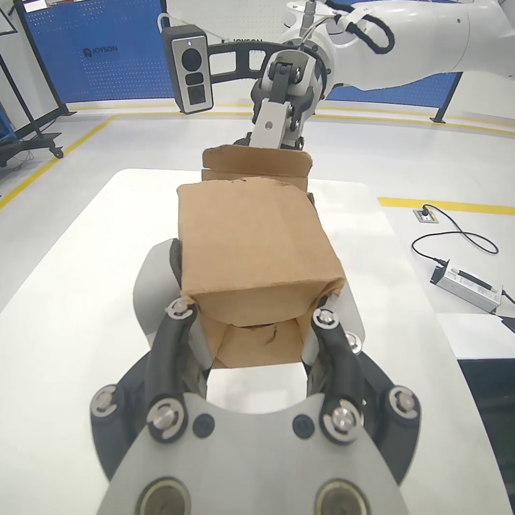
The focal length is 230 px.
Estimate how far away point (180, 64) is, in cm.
19.6
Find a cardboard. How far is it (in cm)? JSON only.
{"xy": [261, 262], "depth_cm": 10.0}
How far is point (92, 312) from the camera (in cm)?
29.9
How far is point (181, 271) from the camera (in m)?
0.10
